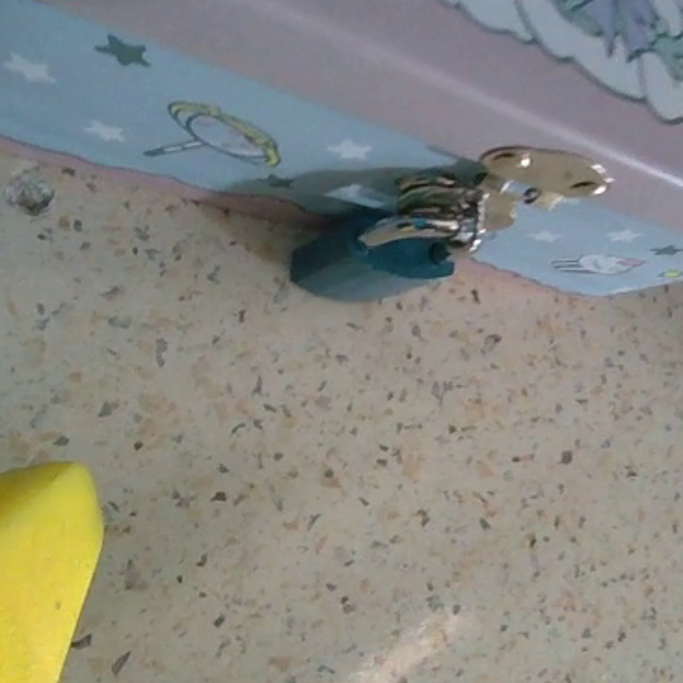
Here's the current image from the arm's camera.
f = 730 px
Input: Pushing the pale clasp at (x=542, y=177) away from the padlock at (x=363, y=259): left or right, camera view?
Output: right
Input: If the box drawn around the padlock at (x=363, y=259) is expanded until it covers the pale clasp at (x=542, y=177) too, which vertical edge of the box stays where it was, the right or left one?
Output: left
